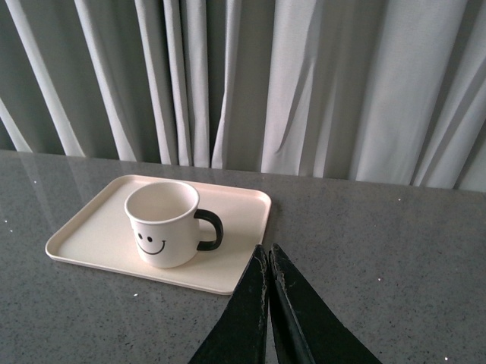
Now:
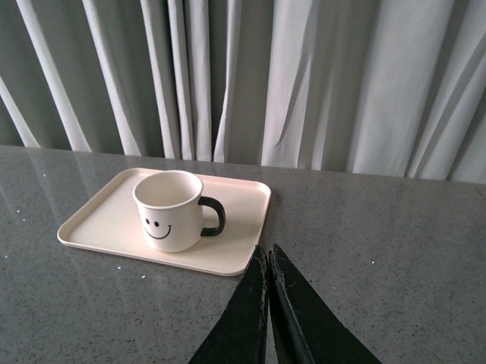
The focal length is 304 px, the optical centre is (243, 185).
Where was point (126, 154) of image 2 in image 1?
[121, 159]
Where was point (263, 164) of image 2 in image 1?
[263, 170]
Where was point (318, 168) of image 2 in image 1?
[320, 176]
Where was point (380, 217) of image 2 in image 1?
[385, 229]
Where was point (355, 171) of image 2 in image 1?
[358, 178]
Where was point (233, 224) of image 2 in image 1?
[231, 237]
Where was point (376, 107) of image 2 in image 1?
[381, 113]
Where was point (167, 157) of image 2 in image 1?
[163, 163]
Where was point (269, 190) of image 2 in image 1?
[270, 199]
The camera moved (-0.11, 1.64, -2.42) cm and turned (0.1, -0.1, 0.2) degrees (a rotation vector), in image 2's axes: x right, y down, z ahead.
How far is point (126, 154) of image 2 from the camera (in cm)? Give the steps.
In image 1: (121, 159)
Lens distortion: small
Without the rotation = (121, 159) rotated by (-0.1, 0.1, -0.2) degrees = (122, 160)
Parallax in y = 160 - 154 = 6 px, too small to triangulate
Estimated depth ≈ 71.6 cm
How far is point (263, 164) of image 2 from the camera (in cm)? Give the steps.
In image 1: (263, 170)
Lens distortion: small
Without the rotation = (263, 170) rotated by (-0.1, 0.1, -0.2) degrees = (263, 170)
Parallax in y = 170 - 164 = 6 px, too small to triangulate
Estimated depth ≈ 66.0 cm
